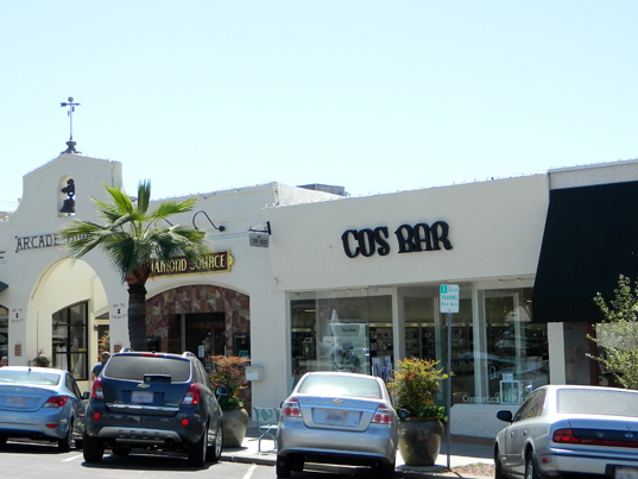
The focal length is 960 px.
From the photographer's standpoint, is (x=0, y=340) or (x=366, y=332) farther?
(x=0, y=340)

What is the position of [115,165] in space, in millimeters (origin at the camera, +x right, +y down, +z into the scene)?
(-5339, -1936, 25173)

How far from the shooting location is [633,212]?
658 inches

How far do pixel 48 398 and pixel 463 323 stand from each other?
8434mm

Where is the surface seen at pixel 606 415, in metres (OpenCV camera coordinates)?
(3.21, 1.96, 10.75)

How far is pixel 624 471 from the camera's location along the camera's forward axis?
10.1 meters

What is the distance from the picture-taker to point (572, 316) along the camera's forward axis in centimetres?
1679

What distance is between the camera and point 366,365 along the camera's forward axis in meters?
21.0

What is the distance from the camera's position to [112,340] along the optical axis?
24.4 m

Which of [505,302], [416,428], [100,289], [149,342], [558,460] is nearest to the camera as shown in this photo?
[558,460]

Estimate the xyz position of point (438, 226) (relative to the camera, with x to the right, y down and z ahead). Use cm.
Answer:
(242, -26, 1940)

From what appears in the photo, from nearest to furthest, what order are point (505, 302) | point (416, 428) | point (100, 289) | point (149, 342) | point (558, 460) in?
1. point (558, 460)
2. point (416, 428)
3. point (505, 302)
4. point (149, 342)
5. point (100, 289)

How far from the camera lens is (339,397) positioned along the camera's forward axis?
13156mm

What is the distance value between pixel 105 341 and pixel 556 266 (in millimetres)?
13682

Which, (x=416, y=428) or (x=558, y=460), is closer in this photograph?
(x=558, y=460)

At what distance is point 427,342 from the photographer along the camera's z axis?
20.7 metres

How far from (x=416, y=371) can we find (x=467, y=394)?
16.4ft

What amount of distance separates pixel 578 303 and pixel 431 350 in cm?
454

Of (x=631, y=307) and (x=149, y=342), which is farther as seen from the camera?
(x=149, y=342)

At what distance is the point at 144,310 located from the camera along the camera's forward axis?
2039cm

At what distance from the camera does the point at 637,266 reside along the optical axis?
1631cm

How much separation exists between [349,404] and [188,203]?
28.8 ft

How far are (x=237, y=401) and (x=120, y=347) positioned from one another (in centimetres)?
747
